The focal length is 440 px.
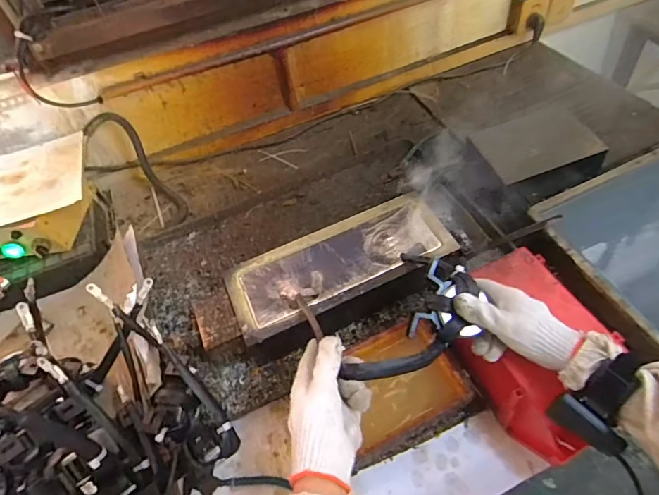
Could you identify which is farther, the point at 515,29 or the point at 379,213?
the point at 515,29

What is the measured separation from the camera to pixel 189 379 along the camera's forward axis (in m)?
0.574

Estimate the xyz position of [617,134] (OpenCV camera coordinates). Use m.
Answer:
(0.679, -0.266, 0.990)

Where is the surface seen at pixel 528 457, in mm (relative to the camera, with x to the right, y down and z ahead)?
(255, 267, 556)

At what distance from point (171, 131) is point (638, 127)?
106.4 cm

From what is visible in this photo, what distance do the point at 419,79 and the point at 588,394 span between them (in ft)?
3.059

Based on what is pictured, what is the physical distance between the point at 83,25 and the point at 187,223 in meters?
0.391

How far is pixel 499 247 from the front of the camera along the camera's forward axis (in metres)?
0.757

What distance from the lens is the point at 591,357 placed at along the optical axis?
17.19 inches

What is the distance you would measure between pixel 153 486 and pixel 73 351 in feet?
1.106

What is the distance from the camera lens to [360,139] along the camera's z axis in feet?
3.361

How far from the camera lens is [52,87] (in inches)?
33.74

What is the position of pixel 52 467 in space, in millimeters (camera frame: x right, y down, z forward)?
(-309, 246, 522)

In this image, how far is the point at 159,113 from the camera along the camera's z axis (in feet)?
3.159

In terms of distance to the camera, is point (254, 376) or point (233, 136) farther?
point (233, 136)

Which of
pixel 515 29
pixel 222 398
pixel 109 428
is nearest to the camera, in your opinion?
pixel 109 428

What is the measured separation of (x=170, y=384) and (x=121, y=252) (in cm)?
24.6

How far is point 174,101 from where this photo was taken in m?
0.959

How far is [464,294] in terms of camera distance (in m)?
0.504

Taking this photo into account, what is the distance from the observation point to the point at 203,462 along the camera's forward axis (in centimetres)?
55.5

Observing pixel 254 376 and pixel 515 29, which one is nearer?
pixel 254 376

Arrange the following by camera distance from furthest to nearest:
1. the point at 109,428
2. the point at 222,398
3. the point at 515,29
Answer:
1. the point at 515,29
2. the point at 222,398
3. the point at 109,428

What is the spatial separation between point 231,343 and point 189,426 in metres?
0.122
